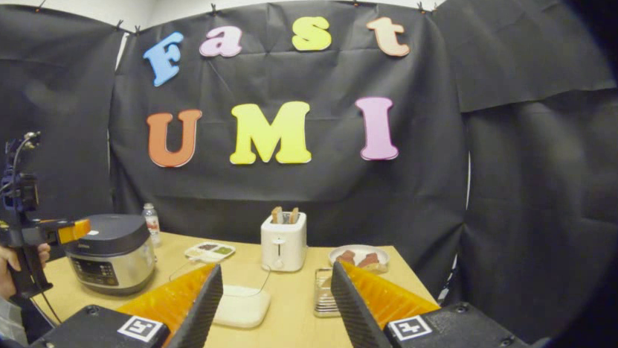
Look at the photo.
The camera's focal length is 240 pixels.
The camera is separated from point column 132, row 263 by 15.2 inches.
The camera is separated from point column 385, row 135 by 37.4 inches.
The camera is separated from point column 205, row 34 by 38.6 inches.
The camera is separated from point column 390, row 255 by 30.3 inches.
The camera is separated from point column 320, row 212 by 38.7 inches.
